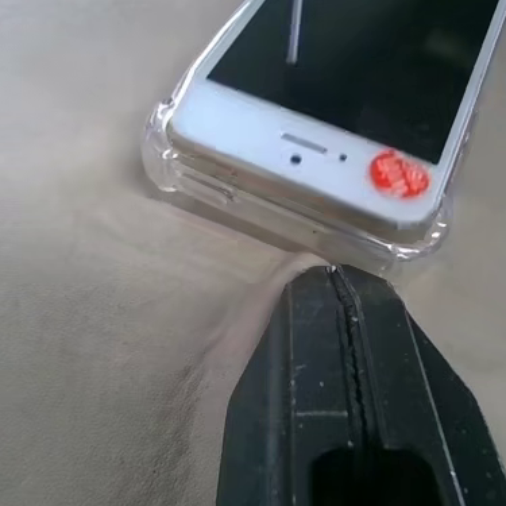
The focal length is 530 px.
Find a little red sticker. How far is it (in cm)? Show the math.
Position in the image: (398, 177)
Endpoints: (371, 162), (425, 191)
Span in the image = √((425 − 371)² + (191 − 162)²) = 61 px
True span ≈ 1.2 cm
Distance = focal length × true span / span in the image = 530 × 1.2 / 61 = 10.4 cm
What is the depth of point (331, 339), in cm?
6.8
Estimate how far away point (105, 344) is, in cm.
9.6
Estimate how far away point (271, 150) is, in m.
0.10
